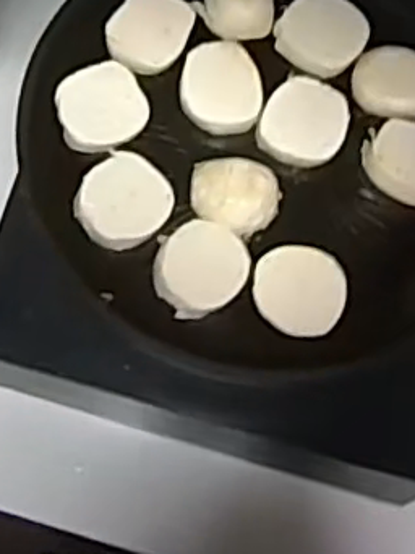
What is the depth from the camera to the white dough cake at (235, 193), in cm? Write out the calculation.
Opposite edges: (189, 197), (281, 197)
Real span across the view ≈ 6.3 cm
Span in the image = 281 - 189 = 92 px
Focal length ≈ 910 px
Distance from the camera = focal length · real span / span in the image = 910 · 6.3 / 92 = 62.3 cm
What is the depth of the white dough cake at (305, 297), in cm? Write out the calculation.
Opposite edges: (251, 291), (347, 291)
Real span across the view ≈ 6.4 cm
Span in the image = 347 - 251 = 96 px
Distance from the camera = focal length · real span / span in the image = 910 · 6.4 / 96 = 60.7 cm
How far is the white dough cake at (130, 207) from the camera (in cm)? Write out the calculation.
Opposite edges: (86, 233), (158, 169)
Real span across the view ≈ 6.5 cm
Span in the image = √((158 - 86)² + (233 - 169)²) = 96 px
Distance from the camera = focal length · real span / span in the image = 910 · 6.5 / 96 = 61.6 cm
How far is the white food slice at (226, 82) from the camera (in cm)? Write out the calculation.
Opposite edges: (221, 40), (221, 135)
Real span across the view ≈ 6.8 cm
Span in the image = 135 - 40 = 95 px
Distance from the camera = focal length · real span / span in the image = 910 · 6.8 / 95 = 65.1 cm
